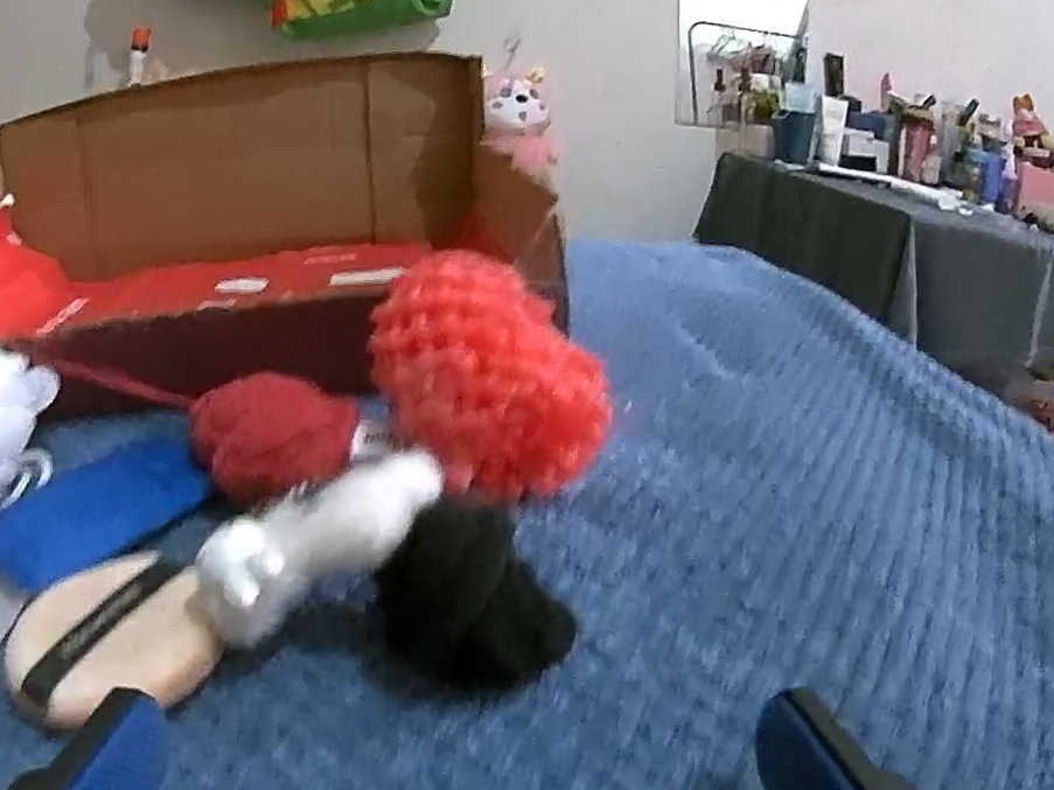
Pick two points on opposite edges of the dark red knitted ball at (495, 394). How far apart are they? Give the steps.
Physical span: about 7.5 cm
Endpoints: (393, 282), (572, 479)
Apparent span = sqrt((572 - 393)^2 + (479 - 282)^2) = 266 px
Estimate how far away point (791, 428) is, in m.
0.232
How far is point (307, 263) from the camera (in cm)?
44.6
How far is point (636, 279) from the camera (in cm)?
41.0
